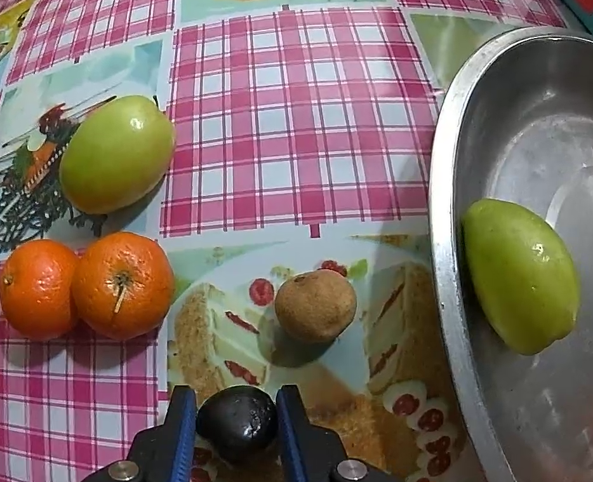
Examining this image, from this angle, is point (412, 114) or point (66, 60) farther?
point (66, 60)

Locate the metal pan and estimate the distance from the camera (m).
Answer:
(446, 255), 0.108 m

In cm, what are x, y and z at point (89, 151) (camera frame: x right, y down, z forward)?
(-7.4, -3.5, 12.6)

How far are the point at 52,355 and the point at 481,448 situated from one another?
0.17 metres

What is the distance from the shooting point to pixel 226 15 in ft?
0.62

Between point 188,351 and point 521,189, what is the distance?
0.500 feet

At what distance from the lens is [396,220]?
147 millimetres

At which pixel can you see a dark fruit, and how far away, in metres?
[238,425], 0.105 metres

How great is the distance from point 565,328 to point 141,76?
8.40 inches

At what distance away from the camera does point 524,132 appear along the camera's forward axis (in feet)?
0.50

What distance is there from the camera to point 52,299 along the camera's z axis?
11.8 cm

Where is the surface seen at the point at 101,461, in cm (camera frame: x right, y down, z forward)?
(-7.6, 8.7, 12.3)

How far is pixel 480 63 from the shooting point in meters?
0.13

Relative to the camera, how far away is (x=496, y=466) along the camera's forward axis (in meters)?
0.09

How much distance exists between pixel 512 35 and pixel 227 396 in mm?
185

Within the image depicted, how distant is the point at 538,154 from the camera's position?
15.2cm

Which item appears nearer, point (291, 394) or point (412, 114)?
point (291, 394)

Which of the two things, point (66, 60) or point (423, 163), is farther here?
point (66, 60)

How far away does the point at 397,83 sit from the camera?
6.56 inches
